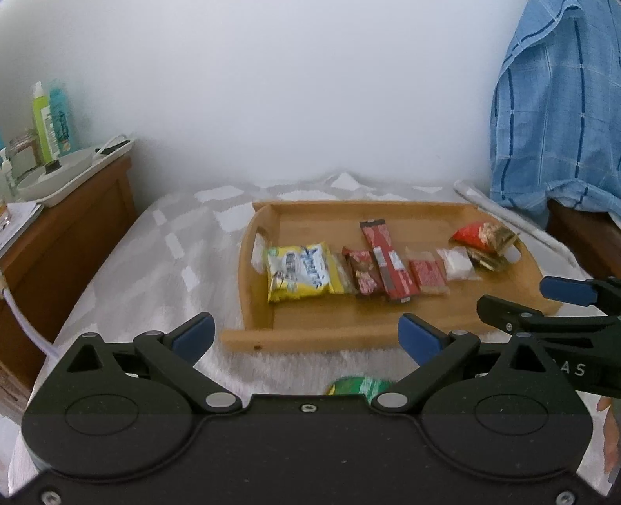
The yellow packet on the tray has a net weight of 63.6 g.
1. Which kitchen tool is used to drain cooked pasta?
A colander
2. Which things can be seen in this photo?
There is a tray of snack packets on a pale patterned cover, a blue cloth, a wooden cabinet with bottles on it, and black gripper parts.
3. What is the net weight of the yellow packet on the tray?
The yellow packet has a net weight of 63.6 g.
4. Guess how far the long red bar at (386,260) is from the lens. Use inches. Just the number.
12.7
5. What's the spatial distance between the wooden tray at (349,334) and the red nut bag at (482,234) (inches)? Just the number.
9.3
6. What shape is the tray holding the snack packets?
Roughly rectangular with curved ends
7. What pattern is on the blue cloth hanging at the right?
Checked, with darker blue lines
